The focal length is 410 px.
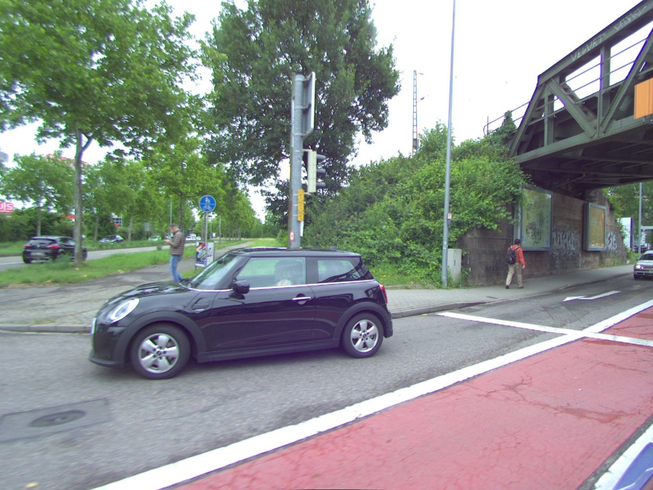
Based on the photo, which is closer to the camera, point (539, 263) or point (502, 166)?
point (502, 166)

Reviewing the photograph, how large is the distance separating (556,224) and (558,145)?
5815 millimetres

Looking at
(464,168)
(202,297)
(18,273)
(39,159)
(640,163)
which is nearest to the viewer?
(202,297)

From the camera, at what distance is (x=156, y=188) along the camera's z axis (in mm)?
32689

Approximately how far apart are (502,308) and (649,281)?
12.9 m

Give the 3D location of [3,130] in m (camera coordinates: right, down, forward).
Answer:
(-9.92, -3.38, 12.71)

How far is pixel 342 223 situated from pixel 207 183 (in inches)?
770

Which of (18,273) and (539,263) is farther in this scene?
(539,263)

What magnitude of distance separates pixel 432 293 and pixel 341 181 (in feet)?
44.1

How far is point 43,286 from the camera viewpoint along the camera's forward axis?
12.1m

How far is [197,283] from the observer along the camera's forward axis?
16.5ft

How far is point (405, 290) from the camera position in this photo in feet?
38.2

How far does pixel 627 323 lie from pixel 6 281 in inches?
618

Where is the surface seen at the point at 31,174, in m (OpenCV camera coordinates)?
(-32.98, -7.65, 46.18)

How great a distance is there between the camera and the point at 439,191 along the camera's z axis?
16466 millimetres

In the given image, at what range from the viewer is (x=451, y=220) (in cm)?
1322

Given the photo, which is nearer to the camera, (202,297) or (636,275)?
(202,297)

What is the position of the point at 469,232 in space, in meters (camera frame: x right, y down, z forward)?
(5.29, -0.43, 14.80)

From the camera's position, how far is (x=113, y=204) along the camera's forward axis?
213ft

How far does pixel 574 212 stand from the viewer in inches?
875

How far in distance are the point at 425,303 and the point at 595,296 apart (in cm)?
650

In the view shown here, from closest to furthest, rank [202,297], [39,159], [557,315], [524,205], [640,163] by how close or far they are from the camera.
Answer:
[202,297], [557,315], [524,205], [640,163], [39,159]

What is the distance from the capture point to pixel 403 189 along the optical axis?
18660 millimetres
